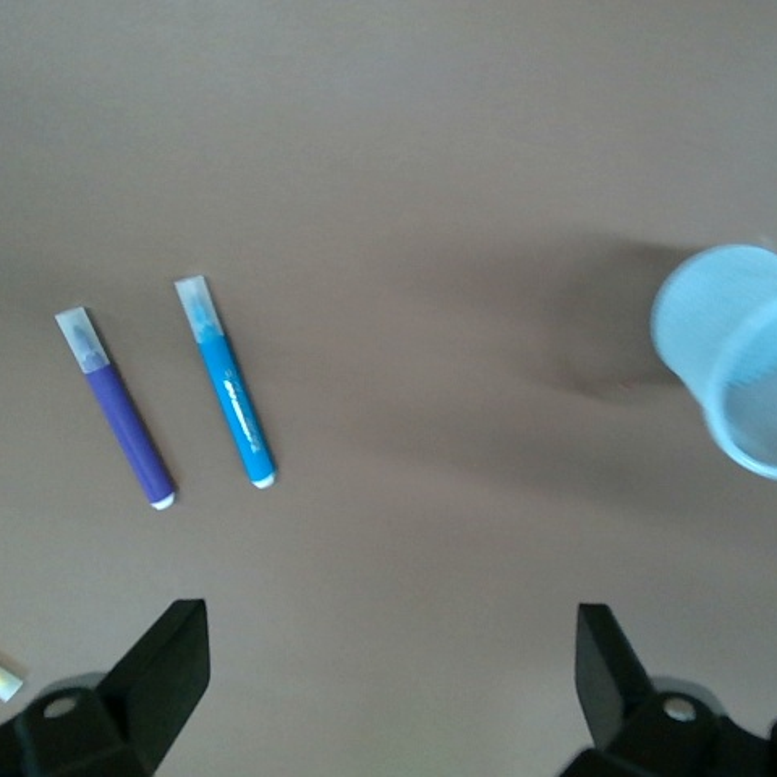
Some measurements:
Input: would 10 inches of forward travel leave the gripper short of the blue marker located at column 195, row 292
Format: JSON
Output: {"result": false}
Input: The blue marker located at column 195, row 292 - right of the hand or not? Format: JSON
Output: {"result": false}
